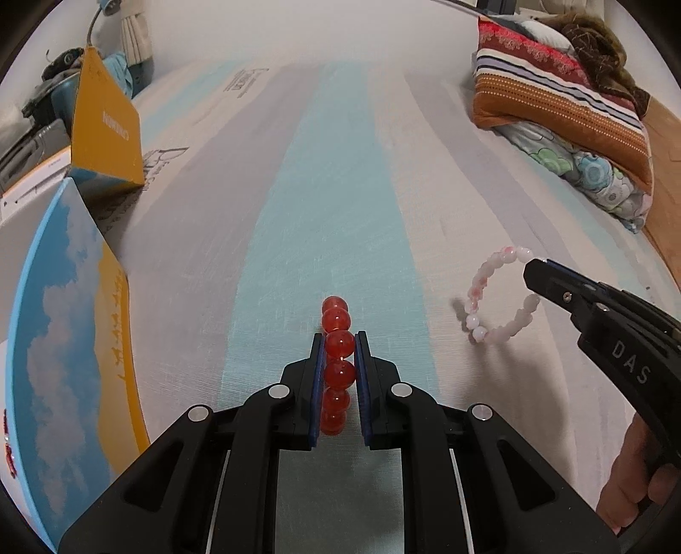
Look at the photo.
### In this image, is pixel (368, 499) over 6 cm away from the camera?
Yes.

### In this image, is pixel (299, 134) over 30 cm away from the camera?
Yes.

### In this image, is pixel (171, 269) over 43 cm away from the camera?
No.

